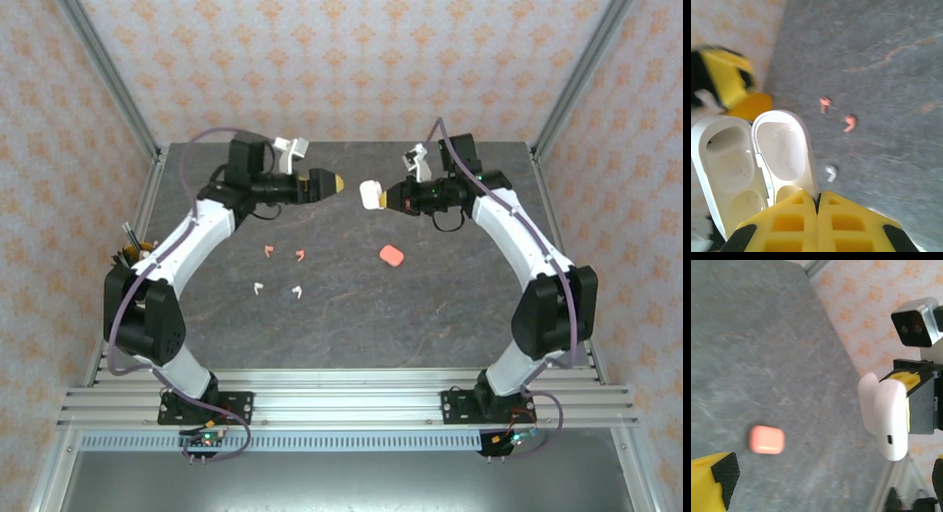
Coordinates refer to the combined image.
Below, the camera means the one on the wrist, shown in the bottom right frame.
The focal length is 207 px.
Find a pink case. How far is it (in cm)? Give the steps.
Pixel: (766, 440)
Edges: (748, 439), (784, 439)
Size in pixels = 784 − 748 = 36 px
Physical size ≈ 6.2 cm
Depth = focal length × physical size / size in pixels = 207 × 6.2 / 36 = 35.7 cm
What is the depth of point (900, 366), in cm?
24.3
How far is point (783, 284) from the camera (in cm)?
57.2
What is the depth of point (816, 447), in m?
0.447
